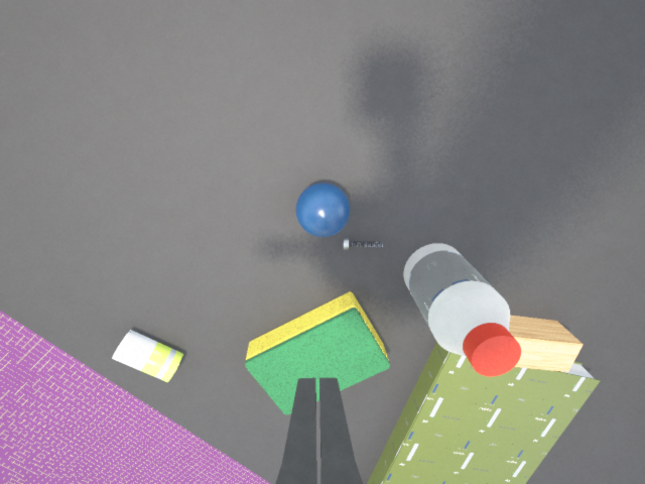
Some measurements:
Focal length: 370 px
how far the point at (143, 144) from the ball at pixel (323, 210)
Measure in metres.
0.139
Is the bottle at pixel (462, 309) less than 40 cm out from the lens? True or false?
true
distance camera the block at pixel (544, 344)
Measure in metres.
0.311
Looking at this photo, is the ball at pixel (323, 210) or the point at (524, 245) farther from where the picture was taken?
point at (524, 245)
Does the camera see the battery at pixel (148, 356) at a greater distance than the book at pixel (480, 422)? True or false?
false
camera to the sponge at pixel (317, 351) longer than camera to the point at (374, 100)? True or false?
true
